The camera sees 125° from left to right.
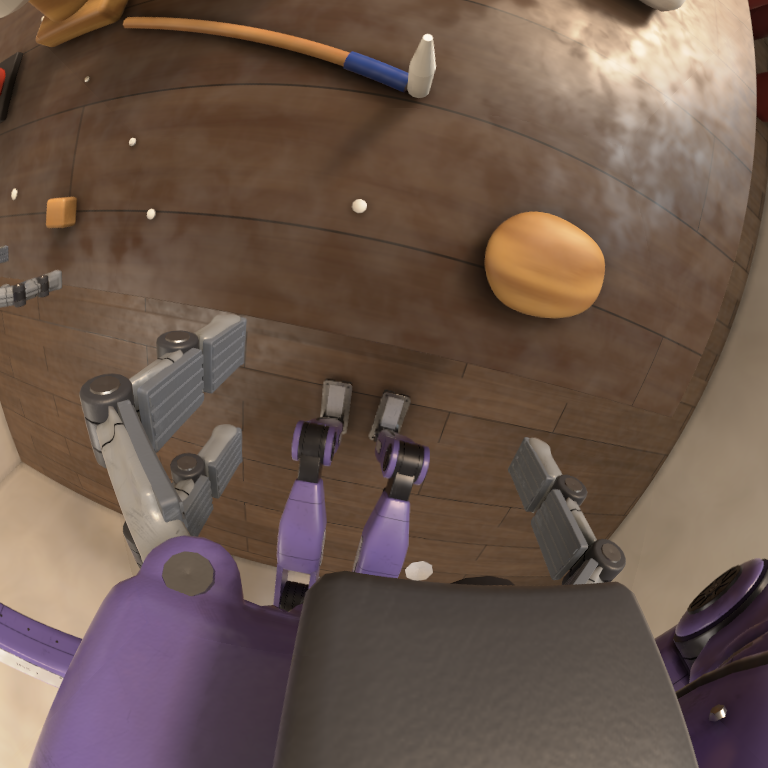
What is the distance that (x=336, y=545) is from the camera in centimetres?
160.4

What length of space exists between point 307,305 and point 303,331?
0.822 m

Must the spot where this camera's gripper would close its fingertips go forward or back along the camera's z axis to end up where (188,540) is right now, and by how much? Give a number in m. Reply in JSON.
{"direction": "back", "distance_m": 0.110}

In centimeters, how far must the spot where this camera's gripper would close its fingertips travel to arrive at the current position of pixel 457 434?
118.3

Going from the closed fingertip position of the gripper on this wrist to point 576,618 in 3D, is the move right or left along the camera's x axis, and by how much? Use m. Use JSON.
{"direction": "right", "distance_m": 0.016}

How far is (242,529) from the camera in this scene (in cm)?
159.1

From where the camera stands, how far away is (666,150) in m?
0.235

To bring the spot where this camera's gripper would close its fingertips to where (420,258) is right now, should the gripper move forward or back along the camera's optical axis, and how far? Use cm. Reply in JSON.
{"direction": "forward", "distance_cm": 15.9}

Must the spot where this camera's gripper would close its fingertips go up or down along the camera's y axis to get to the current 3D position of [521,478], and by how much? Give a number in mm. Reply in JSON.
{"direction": "down", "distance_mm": 23}

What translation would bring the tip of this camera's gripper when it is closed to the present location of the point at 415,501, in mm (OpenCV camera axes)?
(135, 485, 1296)

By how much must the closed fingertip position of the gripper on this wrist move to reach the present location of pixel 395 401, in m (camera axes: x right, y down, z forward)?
(0.040, 0.041, 1.051)

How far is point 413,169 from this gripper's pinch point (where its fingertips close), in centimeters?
24.6

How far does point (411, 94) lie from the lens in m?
0.233

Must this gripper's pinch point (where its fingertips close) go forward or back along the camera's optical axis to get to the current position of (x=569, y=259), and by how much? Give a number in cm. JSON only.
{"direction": "forward", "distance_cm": 11.8}

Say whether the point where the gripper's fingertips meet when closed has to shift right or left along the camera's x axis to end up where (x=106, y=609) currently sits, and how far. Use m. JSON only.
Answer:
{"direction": "left", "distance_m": 0.035}

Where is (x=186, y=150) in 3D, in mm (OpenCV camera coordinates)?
(-200, -236, 261)

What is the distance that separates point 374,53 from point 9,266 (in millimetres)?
591

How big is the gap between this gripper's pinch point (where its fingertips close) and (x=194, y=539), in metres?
0.113

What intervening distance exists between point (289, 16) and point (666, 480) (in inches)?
80.51

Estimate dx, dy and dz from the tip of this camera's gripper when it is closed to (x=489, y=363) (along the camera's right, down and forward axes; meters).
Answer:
(0.111, -0.041, 0.204)
